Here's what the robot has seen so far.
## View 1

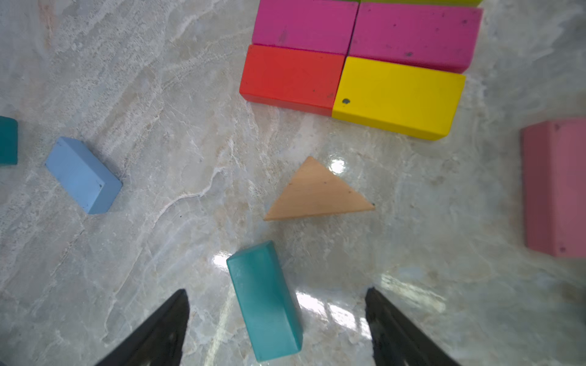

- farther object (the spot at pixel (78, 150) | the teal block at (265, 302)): The spot at pixel (78, 150)
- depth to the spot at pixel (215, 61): 6 inches
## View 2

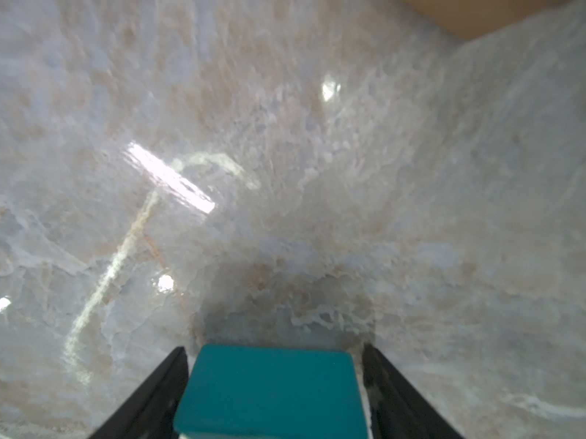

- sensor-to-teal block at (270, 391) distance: 3 inches
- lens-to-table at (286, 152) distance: 3 inches
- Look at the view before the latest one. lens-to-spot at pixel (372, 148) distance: 5 inches
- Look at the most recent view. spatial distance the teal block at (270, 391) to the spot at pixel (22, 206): 4 inches
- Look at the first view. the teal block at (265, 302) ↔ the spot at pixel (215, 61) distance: 6 inches
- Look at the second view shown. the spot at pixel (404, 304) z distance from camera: 4 inches
